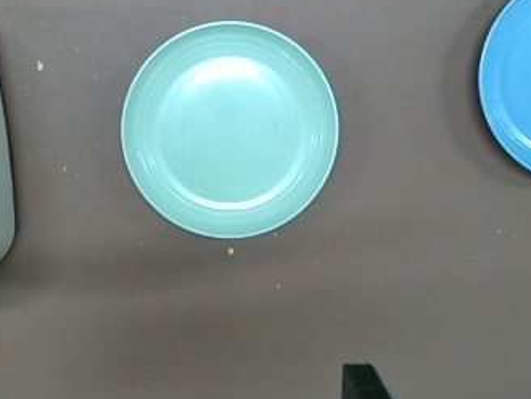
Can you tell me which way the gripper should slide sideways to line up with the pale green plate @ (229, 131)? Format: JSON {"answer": "right"}
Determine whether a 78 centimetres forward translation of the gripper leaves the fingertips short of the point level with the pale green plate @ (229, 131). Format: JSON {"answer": false}
